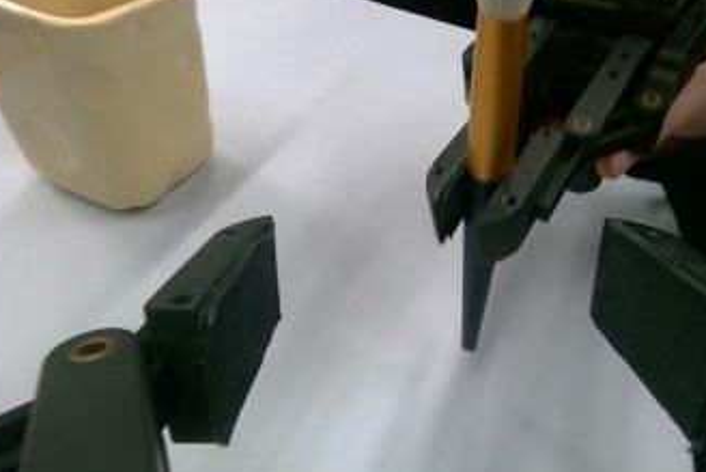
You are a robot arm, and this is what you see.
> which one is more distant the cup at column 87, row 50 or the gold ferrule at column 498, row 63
cup
